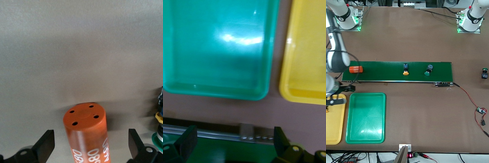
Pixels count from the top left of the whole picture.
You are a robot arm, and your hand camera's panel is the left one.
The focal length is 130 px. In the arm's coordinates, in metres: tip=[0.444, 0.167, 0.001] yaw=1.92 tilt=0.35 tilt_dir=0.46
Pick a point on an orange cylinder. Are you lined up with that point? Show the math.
Orange cylinder: at (89, 132)
Spot straight below the gripper: (91, 132)
Error right in the image ≈ -0.001 m
Error up in the image ≈ 0.029 m
Image right, in the arm's axes = (cos(yaw), sin(yaw)) = (cos(1.92), sin(1.92)) = (-0.342, 0.940)
Image up, in the arm's axes = (-sin(yaw), cos(yaw)) = (-0.940, -0.342)
Move = error right × image right + error up × image up = -0.001 × (-0.342, 0.940) + 0.029 × (-0.940, -0.342) = (-0.027, -0.011) m
Goal = tip + move = (0.444, 0.167) + (-0.027, -0.011) = (0.417, 0.156) m
Length of the move = √((-0.027)² + (-0.011)²) = 0.029 m
Lined up (within 0.02 m)? 0.029 ≥ 0.02, so no
